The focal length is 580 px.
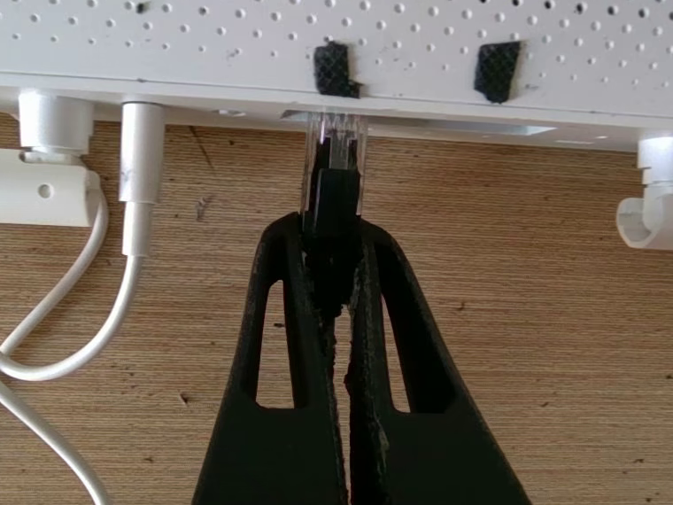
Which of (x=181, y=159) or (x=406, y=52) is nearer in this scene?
(x=406, y=52)

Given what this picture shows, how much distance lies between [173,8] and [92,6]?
1.3cm

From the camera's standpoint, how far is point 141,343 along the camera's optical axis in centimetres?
14.9

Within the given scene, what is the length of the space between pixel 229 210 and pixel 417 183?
5.1cm

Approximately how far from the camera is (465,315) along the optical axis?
16.4cm

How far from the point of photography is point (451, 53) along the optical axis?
10.7 centimetres

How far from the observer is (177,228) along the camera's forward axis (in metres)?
0.147

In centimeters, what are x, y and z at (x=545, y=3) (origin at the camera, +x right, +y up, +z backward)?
(3.8, 4.6, -11.1)

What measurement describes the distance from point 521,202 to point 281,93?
85 mm

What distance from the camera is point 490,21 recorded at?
108 millimetres

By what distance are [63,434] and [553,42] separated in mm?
148

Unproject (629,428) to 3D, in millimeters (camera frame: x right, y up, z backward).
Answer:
(83, -51, -174)

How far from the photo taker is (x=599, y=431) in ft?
0.568

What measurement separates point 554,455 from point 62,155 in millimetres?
153

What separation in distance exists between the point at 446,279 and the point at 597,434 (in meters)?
0.064

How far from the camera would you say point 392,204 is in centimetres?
15.7

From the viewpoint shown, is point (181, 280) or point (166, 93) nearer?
point (166, 93)

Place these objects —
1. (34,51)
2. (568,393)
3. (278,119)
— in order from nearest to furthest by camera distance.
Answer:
(34,51)
(278,119)
(568,393)

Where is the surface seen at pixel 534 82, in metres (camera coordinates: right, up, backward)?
(0.036, 0.032, -0.112)

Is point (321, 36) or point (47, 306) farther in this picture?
point (47, 306)

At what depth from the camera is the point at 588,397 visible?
6.75 inches

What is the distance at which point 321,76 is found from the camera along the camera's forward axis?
0.337ft

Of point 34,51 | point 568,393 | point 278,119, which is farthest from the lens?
point 568,393
